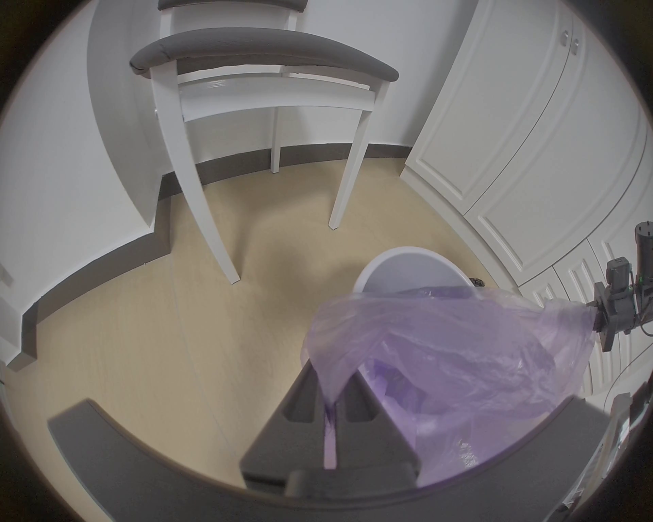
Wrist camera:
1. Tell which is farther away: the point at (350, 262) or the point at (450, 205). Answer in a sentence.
Between the point at (350, 262) and the point at (450, 205), the greater distance from the camera belongs to the point at (450, 205).
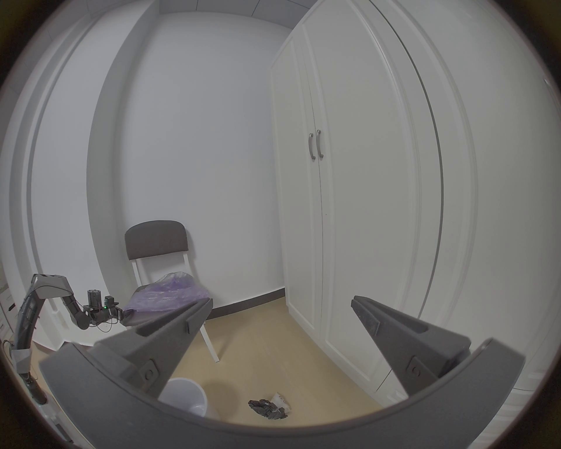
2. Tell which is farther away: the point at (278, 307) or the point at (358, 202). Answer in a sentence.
Between the point at (278, 307) and the point at (358, 202), the greater distance from the camera belongs to the point at (278, 307).
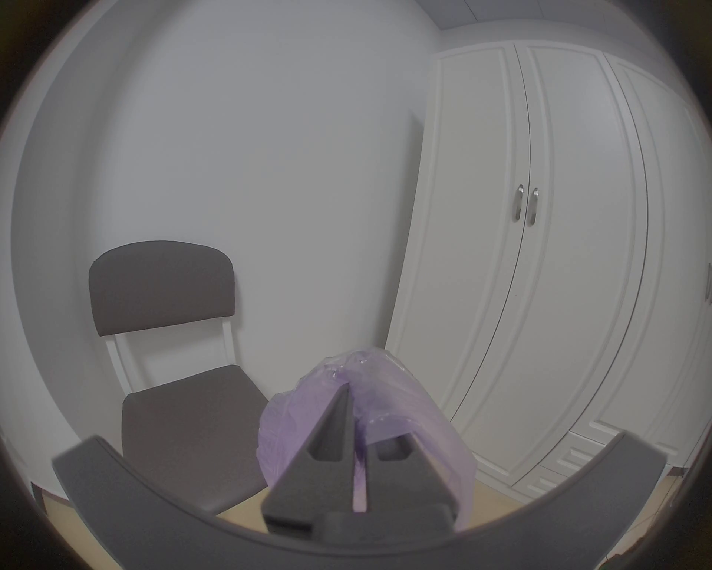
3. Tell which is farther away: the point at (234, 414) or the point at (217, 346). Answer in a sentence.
Between the point at (234, 414) and the point at (217, 346), the greater distance from the camera belongs to the point at (217, 346).
